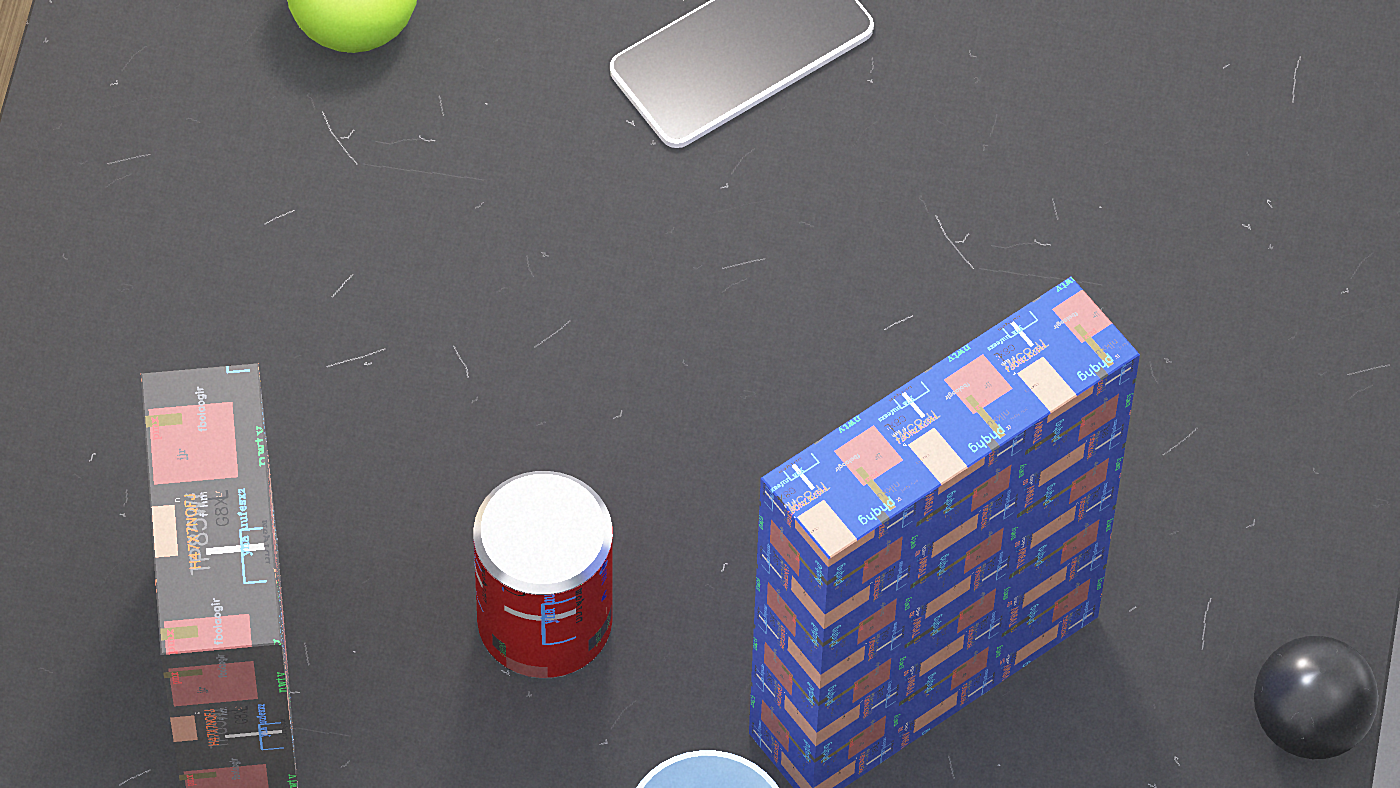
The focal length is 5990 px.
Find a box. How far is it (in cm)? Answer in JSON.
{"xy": [938, 540], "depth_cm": 304.2}
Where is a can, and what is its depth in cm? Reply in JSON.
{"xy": [543, 574], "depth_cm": 316.9}
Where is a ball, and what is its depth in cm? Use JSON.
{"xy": [1316, 697], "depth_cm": 319.2}
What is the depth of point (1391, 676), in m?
4.228
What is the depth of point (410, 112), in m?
3.434
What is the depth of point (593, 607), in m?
3.208
